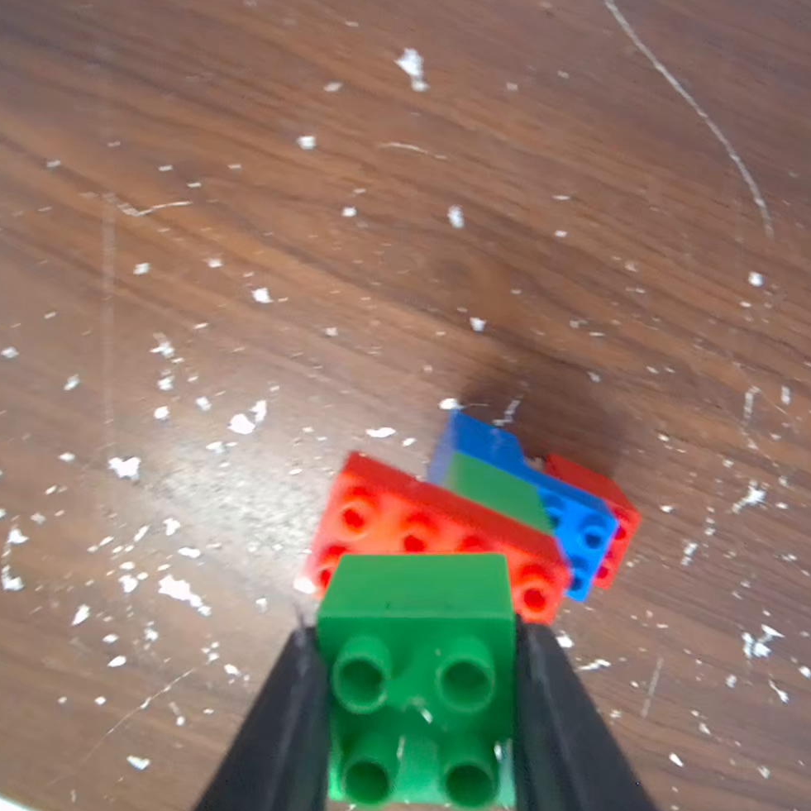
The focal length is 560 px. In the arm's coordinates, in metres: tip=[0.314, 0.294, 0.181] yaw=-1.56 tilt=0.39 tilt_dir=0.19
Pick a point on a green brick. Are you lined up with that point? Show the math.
Green brick: at (417, 671)
Spot straight below the gripper: (407, 664)
Offset right in the picture ≈ 0.002 m
Offset up in the picture ≈ 0.006 m
Picture right, in the arm's axes = (cos(yaw), sin(yaw)) = (cos(-1.56), sin(-1.56)) = (0.011, -1.000)
Picture up, in the arm's axes = (-sin(yaw), cos(yaw)) = (1.000, 0.011)
Move = offset right × picture right + offset up × picture up = 0.002 × (0.011, -1.000) + 0.006 × (1.000, 0.011) = (0.006, -0.002) m
New position = tip + move = (0.314, 0.294) + (0.006, -0.002) = (0.320, 0.292) m
Distance to move = √(0.006² + (-0.002)²) = 0.006 m
Lined up (within 0.02 m)? 0.006 < 0.02, so yes
